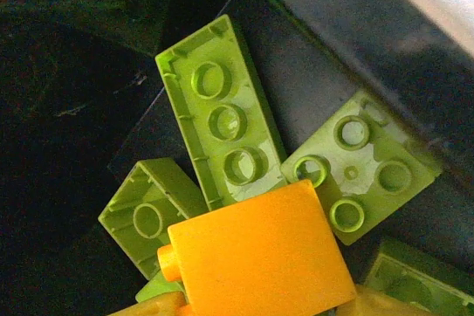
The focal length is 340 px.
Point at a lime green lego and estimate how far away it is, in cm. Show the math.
Location: (209, 72)
Opposite edges: (180, 127), (263, 96)
Apparent span = sqrt((263 - 180)**2 + (127 - 96)**2) = 89 px
Physical span ~ 3.2 cm
Distance = focal length * physical span / apparent span = 340 * 3.2 / 89 = 12.2 cm
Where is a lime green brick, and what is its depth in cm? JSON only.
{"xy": [410, 284], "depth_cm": 9.9}
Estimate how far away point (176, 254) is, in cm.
8.0
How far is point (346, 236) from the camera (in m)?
0.098
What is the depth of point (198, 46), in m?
0.122
